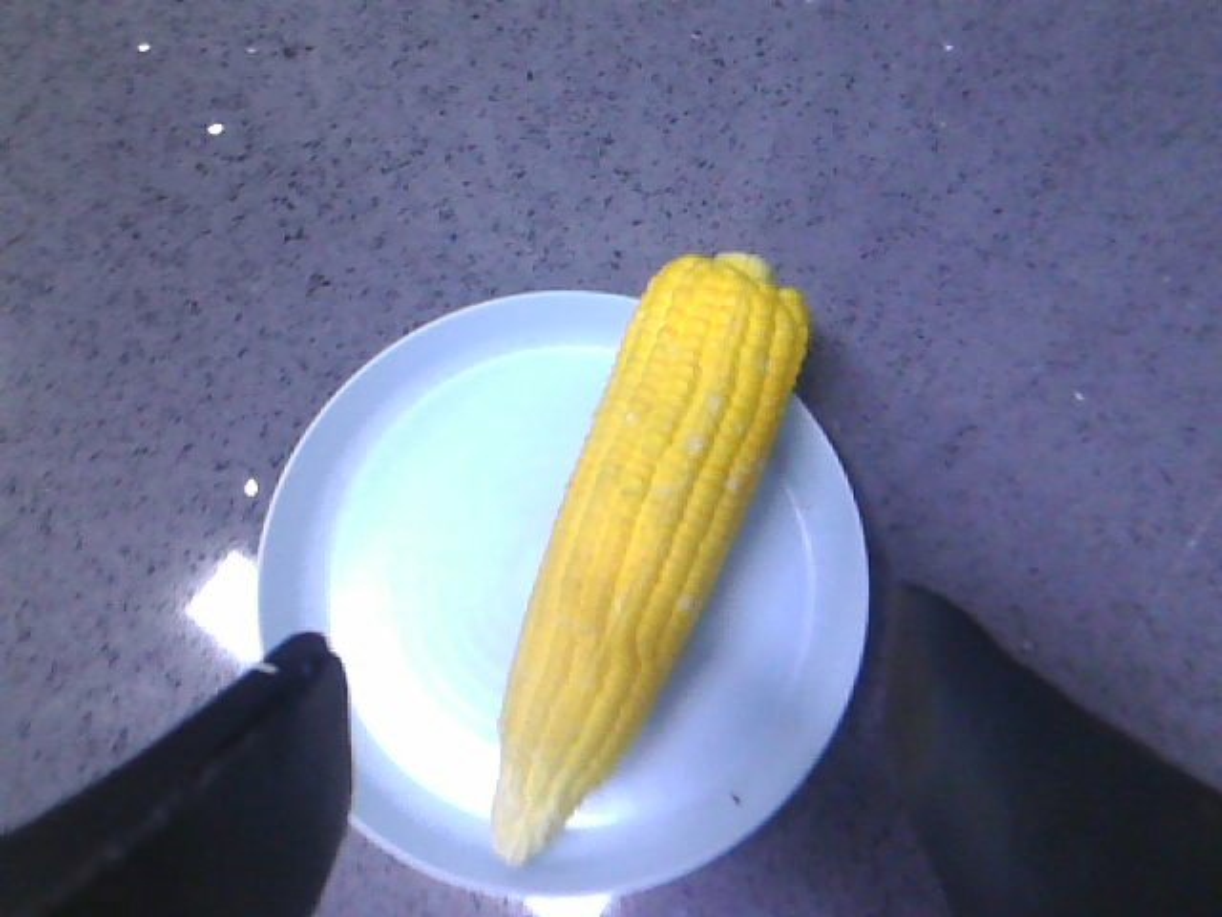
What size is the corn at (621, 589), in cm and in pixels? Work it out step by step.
True span ≈ 18.3 cm
Edges: (517, 863), (749, 257)
Span in pixels = sqrt((749 - 517)^2 + (863 - 257)^2) = 649 px
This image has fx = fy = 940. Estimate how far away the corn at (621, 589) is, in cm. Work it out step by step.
Depth = focal length * true span / span in pixels = 940 * 18.3 / 649 = 26.5 cm
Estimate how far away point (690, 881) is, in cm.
28.0
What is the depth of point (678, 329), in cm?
25.5
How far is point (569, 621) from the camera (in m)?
0.25
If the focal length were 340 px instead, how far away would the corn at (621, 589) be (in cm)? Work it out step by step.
Depth = focal length * true span / span in pixels = 340 * 18.3 / 649 = 9.6 cm
